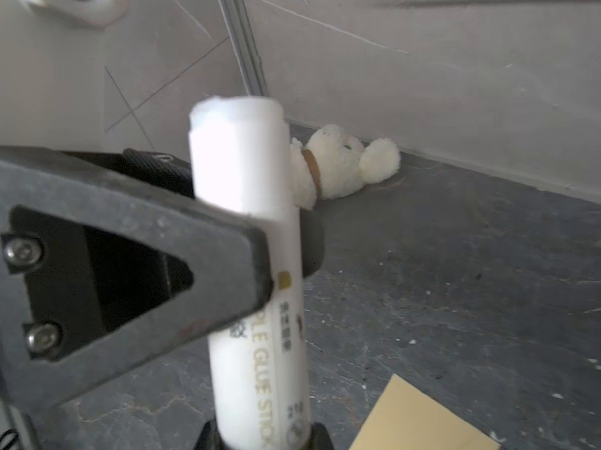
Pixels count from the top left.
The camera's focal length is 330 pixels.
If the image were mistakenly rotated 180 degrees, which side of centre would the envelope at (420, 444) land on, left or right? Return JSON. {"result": "left"}
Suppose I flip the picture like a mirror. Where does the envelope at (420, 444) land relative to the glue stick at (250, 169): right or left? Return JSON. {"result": "left"}
